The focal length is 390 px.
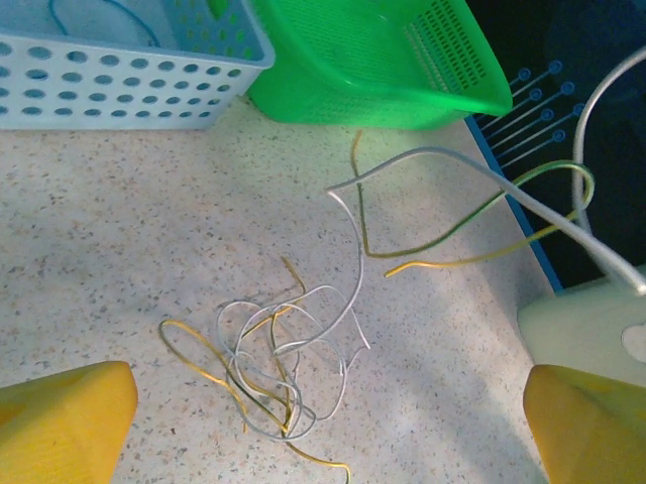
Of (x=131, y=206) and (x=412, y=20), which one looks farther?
(x=412, y=20)

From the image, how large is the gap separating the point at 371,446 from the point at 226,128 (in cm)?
27.0

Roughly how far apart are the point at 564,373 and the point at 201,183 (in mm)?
256

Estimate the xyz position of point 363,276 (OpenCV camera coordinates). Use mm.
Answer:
(36, 31, 349)

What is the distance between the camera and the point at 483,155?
63.0cm

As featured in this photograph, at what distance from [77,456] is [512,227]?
600mm

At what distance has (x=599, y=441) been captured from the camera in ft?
0.23

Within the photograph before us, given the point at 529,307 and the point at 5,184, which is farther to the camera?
the point at 529,307

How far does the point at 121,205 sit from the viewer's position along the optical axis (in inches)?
9.62

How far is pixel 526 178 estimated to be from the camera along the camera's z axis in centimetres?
63.3

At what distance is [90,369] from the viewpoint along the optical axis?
0.276ft

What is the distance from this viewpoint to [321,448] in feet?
0.86

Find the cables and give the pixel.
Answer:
[278,373]

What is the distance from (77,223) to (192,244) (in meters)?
0.07

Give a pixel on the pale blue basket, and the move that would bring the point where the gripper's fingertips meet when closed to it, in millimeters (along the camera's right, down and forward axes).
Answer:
(101, 81), offset (-119, -120, 114)

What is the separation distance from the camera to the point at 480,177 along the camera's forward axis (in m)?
0.57

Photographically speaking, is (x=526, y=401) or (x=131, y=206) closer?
(x=526, y=401)

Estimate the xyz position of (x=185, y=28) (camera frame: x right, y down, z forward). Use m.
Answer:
(-0.108, -0.168, 0.307)

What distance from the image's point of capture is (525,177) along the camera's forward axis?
24.95 inches

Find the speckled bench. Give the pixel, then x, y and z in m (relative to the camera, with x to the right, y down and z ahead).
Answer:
(101,252), at (-0.129, 0.006, 0.227)
